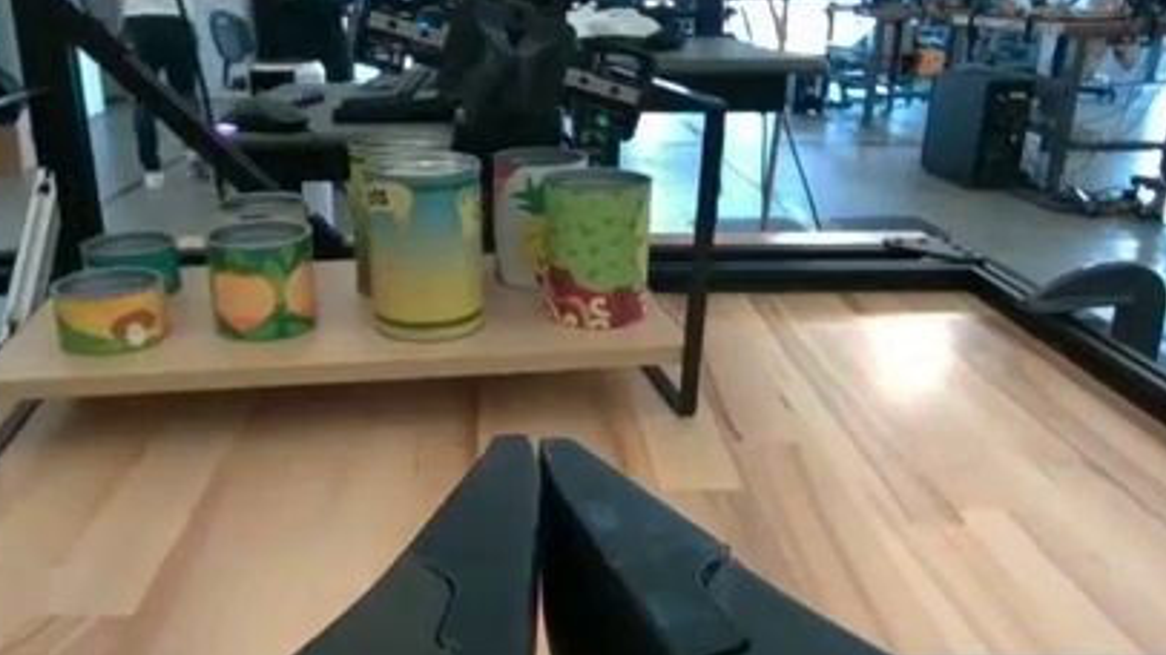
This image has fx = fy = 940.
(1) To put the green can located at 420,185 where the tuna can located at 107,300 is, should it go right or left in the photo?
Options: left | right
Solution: left
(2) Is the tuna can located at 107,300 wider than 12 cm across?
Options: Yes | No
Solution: No
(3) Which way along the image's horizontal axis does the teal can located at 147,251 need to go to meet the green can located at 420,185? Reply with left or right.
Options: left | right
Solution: right
